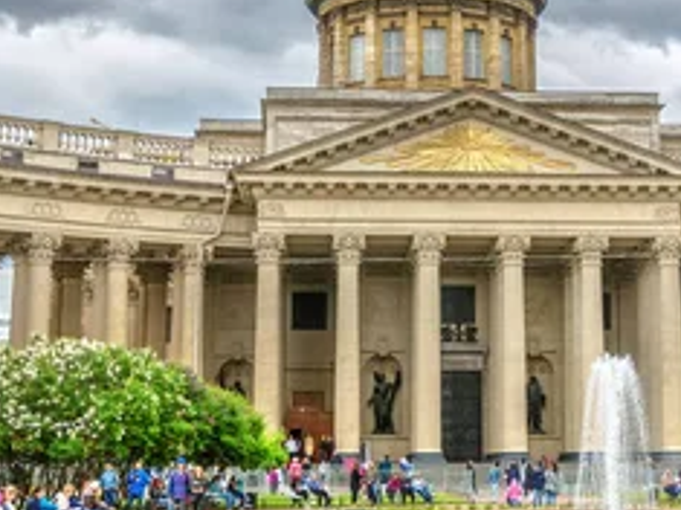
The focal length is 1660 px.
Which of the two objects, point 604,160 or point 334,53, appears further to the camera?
point 334,53

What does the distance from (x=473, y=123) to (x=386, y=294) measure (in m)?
9.43

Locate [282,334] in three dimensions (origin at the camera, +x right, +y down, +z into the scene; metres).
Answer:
(-2.30, 3.18, 67.52)

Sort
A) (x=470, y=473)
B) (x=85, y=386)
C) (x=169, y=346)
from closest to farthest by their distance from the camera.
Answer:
(x=85, y=386) < (x=470, y=473) < (x=169, y=346)

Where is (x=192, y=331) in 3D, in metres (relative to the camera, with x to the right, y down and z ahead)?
(-5.42, 2.80, 62.30)

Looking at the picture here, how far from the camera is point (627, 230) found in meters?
62.0

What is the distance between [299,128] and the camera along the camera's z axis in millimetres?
65049

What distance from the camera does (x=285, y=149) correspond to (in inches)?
2440

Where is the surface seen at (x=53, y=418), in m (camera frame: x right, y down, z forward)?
(-7.17, 4.08, 42.85)

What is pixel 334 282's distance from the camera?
68.8m

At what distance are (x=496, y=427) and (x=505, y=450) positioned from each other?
8.75ft

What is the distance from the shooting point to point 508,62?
75.9 m

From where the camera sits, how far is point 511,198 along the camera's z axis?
6219cm

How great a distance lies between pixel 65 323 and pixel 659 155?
2501 centimetres

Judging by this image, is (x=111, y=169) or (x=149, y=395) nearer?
(x=149, y=395)

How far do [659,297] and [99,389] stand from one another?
2586cm

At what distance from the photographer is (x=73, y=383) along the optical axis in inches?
1710

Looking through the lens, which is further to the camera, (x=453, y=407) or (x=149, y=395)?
(x=453, y=407)

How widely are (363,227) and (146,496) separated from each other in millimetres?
19488

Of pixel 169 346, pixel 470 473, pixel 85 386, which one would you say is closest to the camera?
pixel 85 386

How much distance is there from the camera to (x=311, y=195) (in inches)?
2439

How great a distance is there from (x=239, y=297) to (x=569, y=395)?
14220 millimetres

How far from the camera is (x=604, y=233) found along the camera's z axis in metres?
61.9
